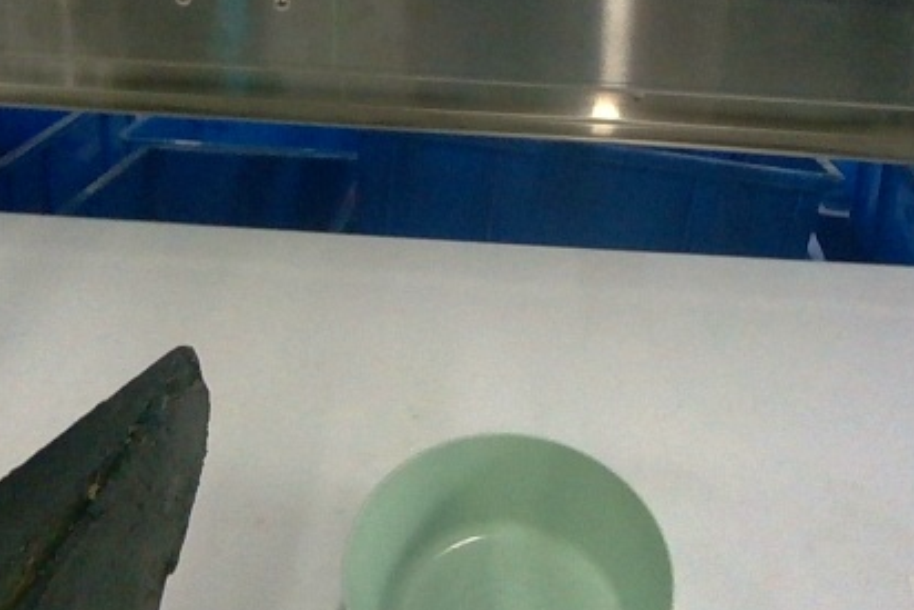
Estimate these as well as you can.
Moving straight along its axis, the tool tip reaches the level of the green bowl at (511, 571) after 16.3cm.
To face the green bowl at (511, 571) head-on, the hand should translate 0.3cm to the left and 25.7cm down.
